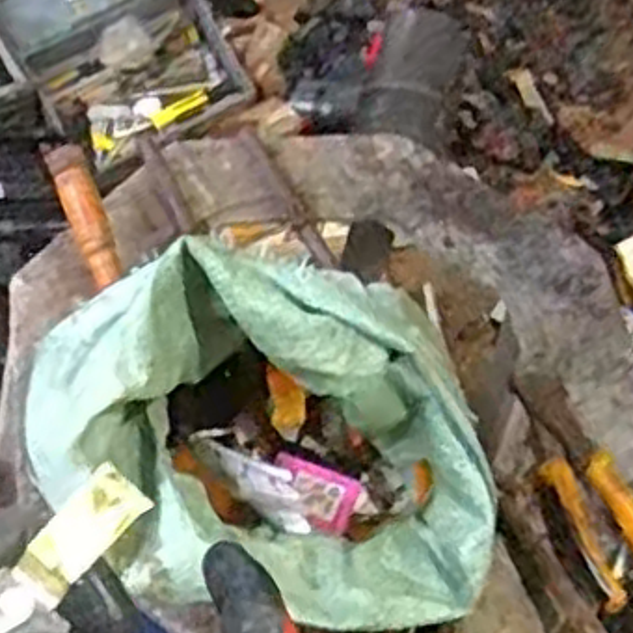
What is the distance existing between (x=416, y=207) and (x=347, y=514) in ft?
0.896

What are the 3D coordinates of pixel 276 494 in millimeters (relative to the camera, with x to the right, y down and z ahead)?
(-21, 91, 541)

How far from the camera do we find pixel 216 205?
745mm

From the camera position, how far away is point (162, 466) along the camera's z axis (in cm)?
51.0

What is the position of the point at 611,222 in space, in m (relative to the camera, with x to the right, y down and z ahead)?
(0.316, -0.095, 1.231)

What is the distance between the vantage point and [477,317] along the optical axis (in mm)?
1140

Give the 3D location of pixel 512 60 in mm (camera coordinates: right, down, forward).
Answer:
(229, -295, 1375)

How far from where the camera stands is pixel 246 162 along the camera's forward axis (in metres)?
0.766

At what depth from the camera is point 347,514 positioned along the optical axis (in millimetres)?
561

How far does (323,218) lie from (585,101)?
68.2 centimetres

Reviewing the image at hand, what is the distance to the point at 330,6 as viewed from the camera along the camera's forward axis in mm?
1365

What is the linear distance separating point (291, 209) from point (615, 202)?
0.607m

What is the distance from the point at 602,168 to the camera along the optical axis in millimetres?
1288

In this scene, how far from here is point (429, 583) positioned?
0.536 meters

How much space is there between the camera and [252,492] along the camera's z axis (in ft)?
1.777
